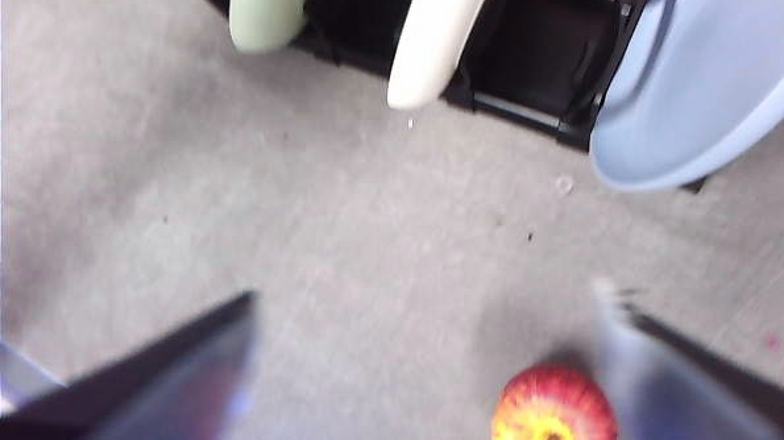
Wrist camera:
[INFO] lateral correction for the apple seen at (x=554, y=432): Right
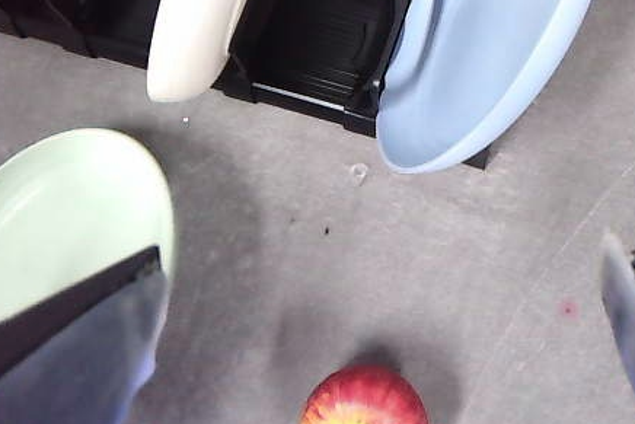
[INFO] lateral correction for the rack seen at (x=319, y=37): Left
